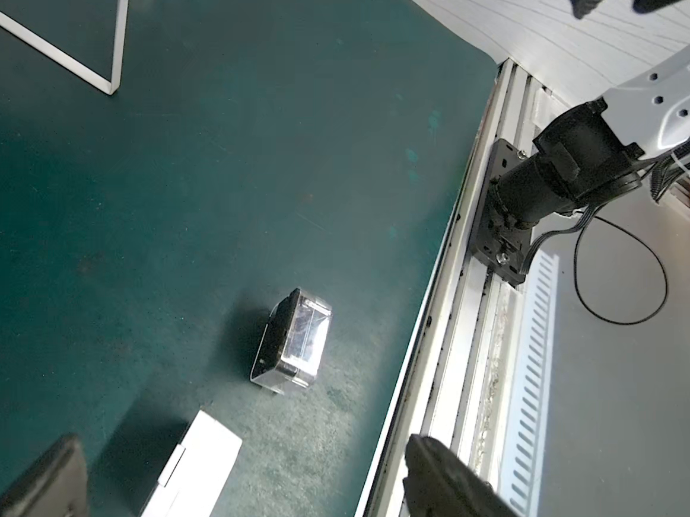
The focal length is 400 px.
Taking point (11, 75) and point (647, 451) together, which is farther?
point (647, 451)

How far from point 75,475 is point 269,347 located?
20.9 centimetres

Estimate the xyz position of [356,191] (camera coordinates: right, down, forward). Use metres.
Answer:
(0.008, -0.066, 0.426)

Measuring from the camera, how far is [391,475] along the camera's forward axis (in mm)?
333

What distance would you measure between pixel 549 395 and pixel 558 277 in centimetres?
14.6

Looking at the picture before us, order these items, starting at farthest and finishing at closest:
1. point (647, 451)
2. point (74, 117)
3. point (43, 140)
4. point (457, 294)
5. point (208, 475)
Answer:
point (647, 451)
point (457, 294)
point (74, 117)
point (43, 140)
point (208, 475)

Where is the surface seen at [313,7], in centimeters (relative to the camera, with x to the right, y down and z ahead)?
(-4.3, -30.8, 50.9)

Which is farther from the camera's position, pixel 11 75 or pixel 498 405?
pixel 498 405

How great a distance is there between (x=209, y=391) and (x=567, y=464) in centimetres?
34.3

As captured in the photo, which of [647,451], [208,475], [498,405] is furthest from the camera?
[647,451]

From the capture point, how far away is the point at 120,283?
264 millimetres

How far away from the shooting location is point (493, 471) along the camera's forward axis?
1.250 feet

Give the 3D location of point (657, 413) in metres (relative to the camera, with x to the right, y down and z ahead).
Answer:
(0.330, 0.157, 0.539)

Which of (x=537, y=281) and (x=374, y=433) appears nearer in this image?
(x=374, y=433)

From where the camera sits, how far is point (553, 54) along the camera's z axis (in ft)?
2.239

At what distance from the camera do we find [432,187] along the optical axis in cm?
49.1

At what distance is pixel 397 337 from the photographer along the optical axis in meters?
0.385

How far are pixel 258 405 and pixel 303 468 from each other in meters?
0.052

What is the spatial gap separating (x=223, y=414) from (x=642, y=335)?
534mm

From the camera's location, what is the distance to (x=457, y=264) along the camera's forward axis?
461 mm

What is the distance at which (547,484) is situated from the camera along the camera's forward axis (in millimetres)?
410

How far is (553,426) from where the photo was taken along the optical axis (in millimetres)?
442

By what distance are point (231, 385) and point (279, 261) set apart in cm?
10.7
